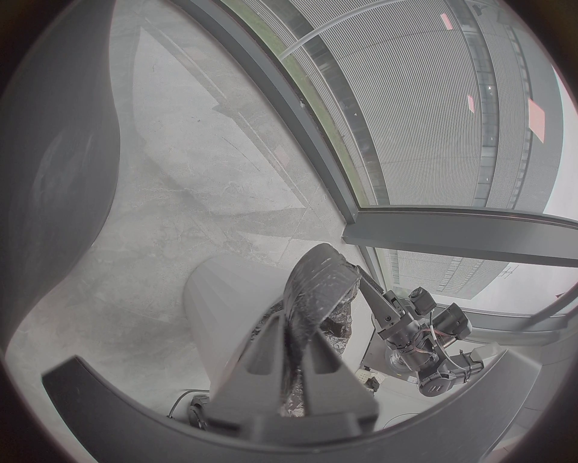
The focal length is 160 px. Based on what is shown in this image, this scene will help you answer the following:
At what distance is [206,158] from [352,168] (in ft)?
1.667

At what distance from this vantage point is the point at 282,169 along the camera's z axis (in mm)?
425

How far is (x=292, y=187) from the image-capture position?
456 millimetres

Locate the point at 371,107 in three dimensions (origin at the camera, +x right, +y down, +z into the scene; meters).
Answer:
(0.236, -0.360, 0.342)

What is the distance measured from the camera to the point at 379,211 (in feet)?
2.083

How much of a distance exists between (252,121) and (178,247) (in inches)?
13.52

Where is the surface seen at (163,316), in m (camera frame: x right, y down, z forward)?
(-0.246, 0.164, 0.230)

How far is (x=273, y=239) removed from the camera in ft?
1.385

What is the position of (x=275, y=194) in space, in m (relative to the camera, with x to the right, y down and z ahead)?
(-0.037, -0.103, 0.414)

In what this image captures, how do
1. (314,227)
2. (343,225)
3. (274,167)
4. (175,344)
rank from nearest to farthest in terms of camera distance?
(175,344), (274,167), (314,227), (343,225)

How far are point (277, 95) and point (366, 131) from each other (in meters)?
0.293

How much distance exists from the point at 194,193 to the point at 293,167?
0.295 metres

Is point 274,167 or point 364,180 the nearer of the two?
point 274,167

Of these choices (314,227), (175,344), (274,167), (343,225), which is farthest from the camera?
(343,225)

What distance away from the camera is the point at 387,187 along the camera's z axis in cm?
56.1

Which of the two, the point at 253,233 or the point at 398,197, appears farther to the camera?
the point at 398,197

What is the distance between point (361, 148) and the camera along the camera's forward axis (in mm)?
470

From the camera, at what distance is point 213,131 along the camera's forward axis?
0.282 m

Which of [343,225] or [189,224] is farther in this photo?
[343,225]

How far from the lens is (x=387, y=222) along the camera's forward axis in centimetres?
58.4

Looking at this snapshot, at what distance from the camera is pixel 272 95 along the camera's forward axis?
1.138 ft

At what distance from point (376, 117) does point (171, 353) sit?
2.644 ft

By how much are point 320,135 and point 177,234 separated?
49.7 centimetres
